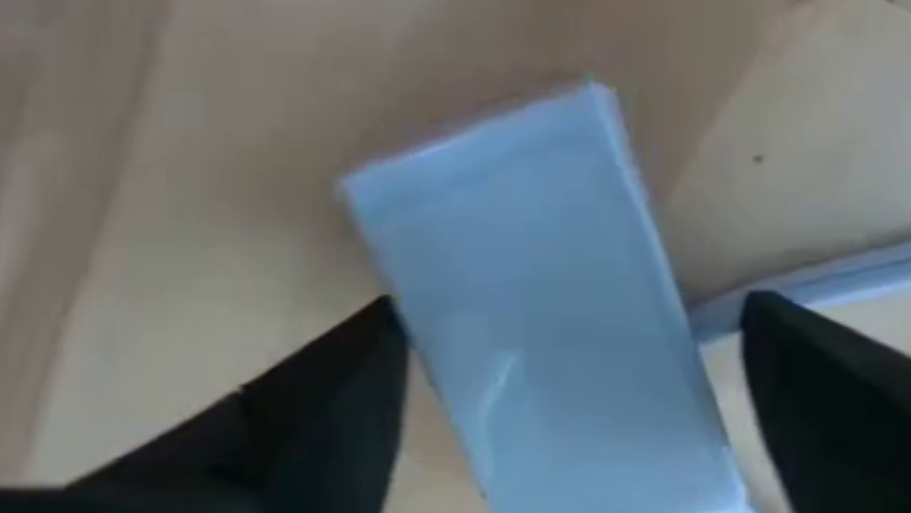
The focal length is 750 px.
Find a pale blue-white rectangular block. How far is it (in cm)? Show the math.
Pixel: (502, 212)
Edge pixels: (428, 373), (675, 291)
Size in pixels = √((675 − 428)² + (373 − 291)²) = 260 px
True size ≈ 3.2 cm
Distance = focal length × true size / size in pixels = 750 × 3.2 / 260 = 9.2 cm
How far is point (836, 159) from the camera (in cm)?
10.3
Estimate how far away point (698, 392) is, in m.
0.096
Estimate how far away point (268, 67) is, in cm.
9.8
